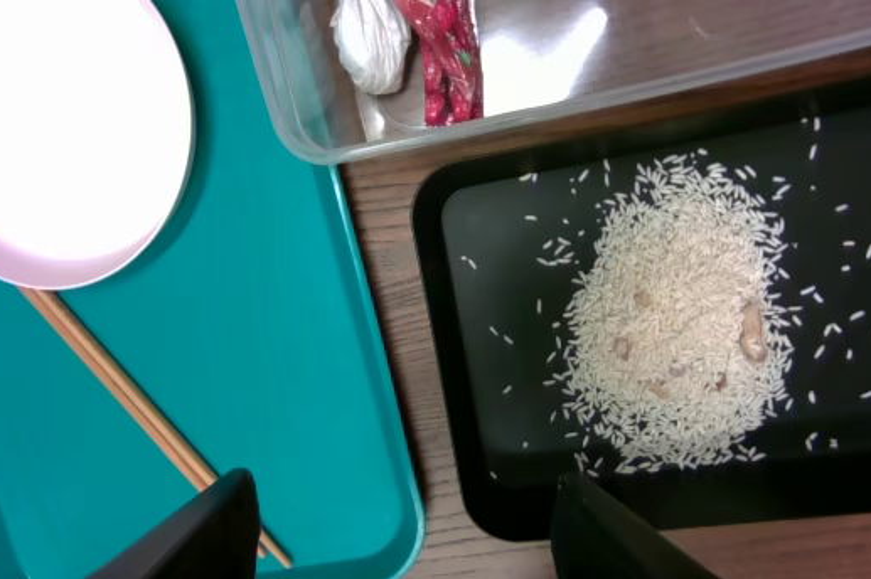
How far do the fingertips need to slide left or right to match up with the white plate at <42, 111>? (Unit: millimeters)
210 millimeters left.
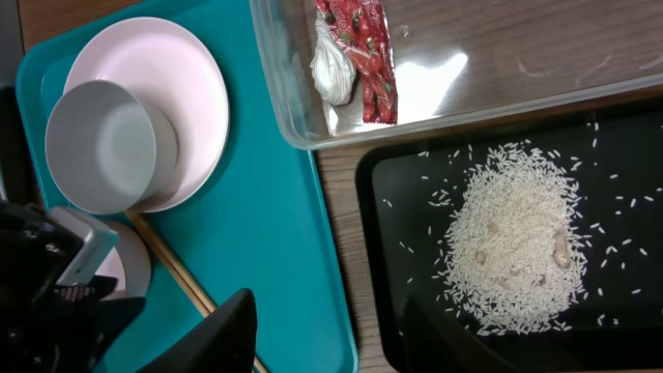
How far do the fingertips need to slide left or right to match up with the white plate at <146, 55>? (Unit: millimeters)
184 millimeters left.
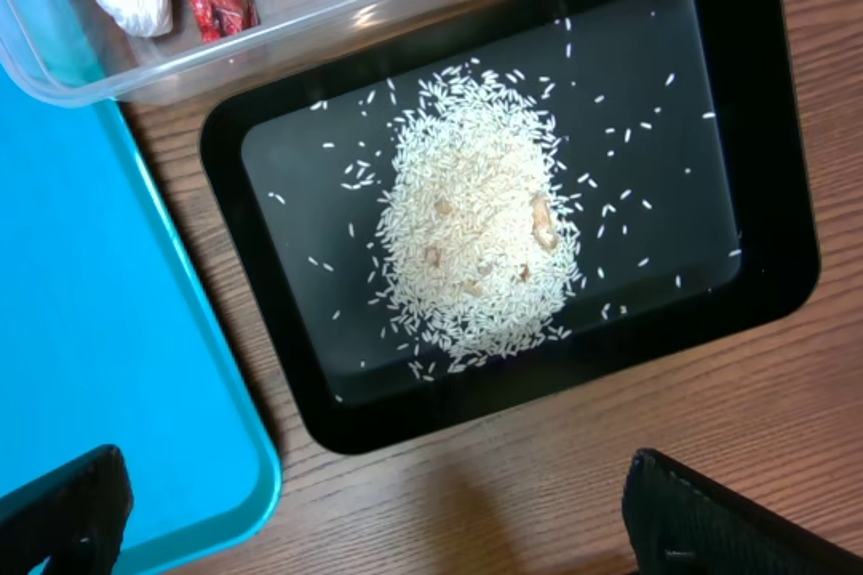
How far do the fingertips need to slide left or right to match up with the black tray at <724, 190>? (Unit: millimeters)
192 millimeters right.
